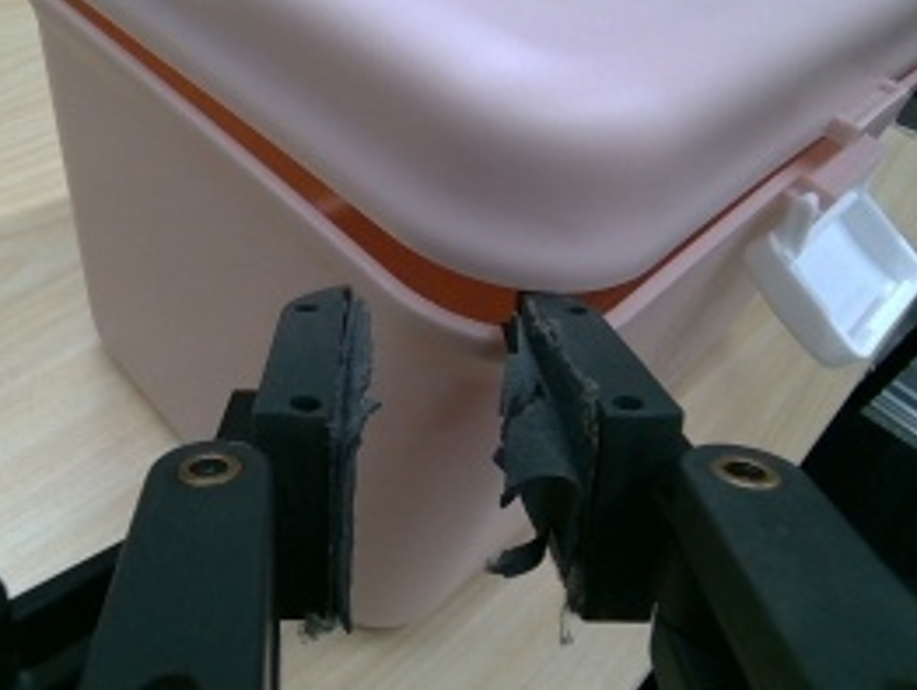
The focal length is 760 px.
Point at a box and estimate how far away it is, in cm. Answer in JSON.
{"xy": [446, 99], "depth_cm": 8.9}
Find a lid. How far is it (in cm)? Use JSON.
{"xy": [537, 64], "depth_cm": 9.0}
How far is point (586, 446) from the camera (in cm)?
7.6
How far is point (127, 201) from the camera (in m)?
0.182
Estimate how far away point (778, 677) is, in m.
0.051
